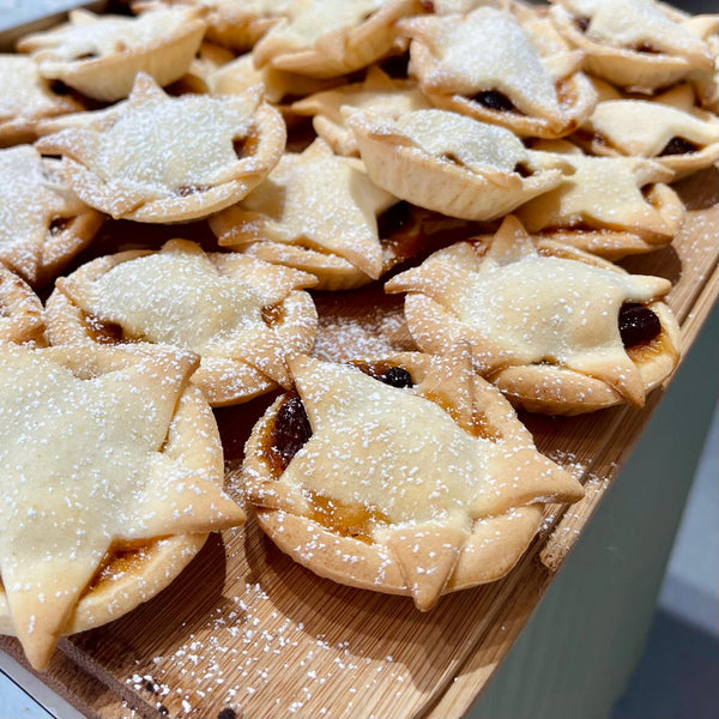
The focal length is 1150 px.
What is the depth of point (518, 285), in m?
0.29
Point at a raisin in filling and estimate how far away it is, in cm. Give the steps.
Position in the image: (290, 430)
Endpoints: (282, 470), (297, 394)
Size in the image = √((297 - 282)² + (470 - 394)²) = 77 px
Actual size ≈ 1.7 cm
Distance = focal length × actual size / size in the image = 1150 × 1.7 / 77 = 25.4 cm
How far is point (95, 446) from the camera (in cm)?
23.7
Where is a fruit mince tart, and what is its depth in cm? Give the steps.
Position in the image: (398, 476)
Endpoints: (247, 449), (575, 500)
Size in the image = √((575 - 247)² + (500 - 449)²) = 332 px
Actual size ≈ 7.0 cm
Distance = focal length × actual size / size in the image = 1150 × 7.0 / 332 = 24.2 cm
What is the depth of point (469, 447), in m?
0.25
